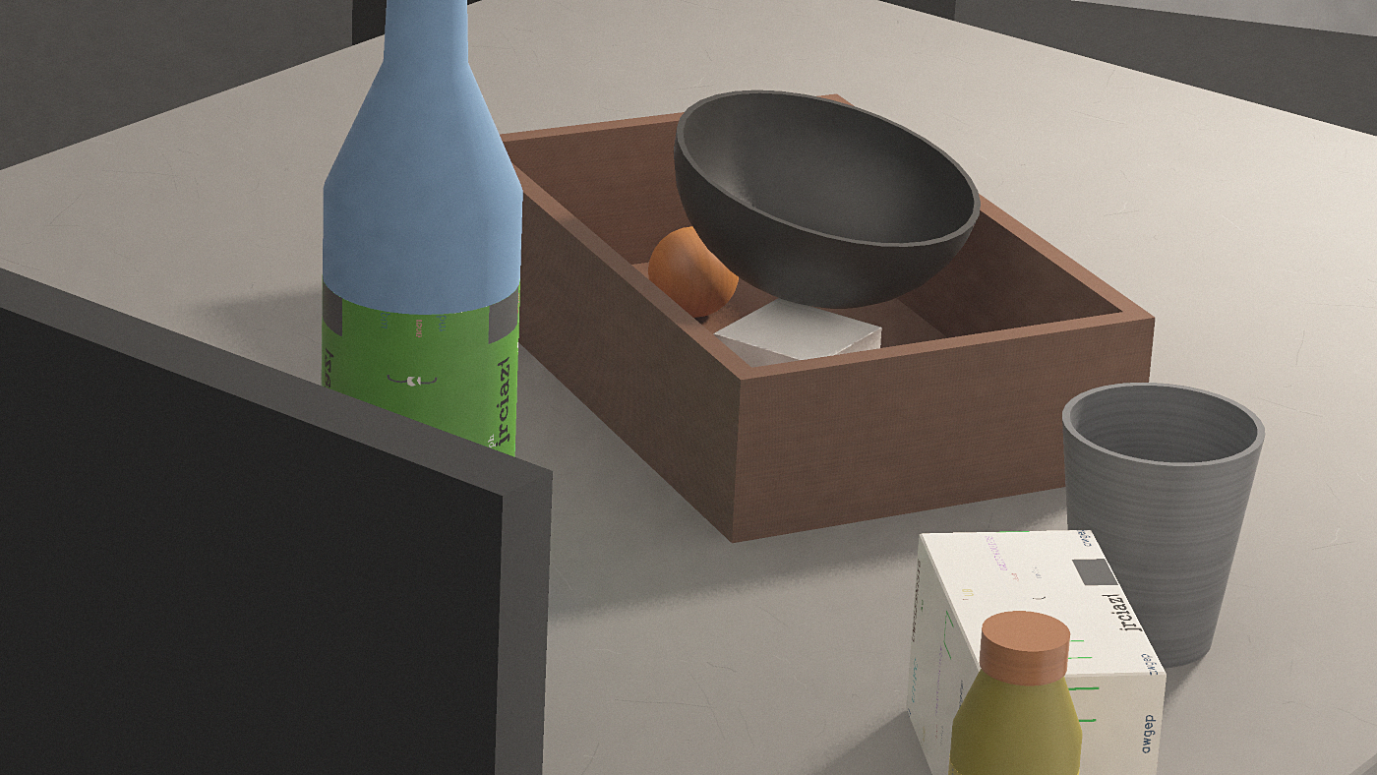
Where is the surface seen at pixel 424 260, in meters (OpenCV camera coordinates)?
(-0.099, -0.048, 1.520)

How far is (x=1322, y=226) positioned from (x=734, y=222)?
0.439 metres

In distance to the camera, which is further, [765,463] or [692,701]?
[765,463]

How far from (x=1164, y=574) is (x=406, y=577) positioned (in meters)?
0.605

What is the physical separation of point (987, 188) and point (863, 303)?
33.4 centimetres

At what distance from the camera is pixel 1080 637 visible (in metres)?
1.471

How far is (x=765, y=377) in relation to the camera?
5.508 ft

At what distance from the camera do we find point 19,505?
1135 millimetres

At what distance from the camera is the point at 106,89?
14.373ft

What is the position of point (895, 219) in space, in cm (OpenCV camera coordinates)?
(9.5, -7.7, 185.5)

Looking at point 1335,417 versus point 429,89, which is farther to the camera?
point 1335,417

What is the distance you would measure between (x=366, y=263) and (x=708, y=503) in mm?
252

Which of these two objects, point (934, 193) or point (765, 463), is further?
point (934, 193)

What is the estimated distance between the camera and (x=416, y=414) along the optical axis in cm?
154.6

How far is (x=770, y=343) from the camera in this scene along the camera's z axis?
69.21 inches

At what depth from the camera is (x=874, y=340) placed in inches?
70.01

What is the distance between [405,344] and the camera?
60.40 inches
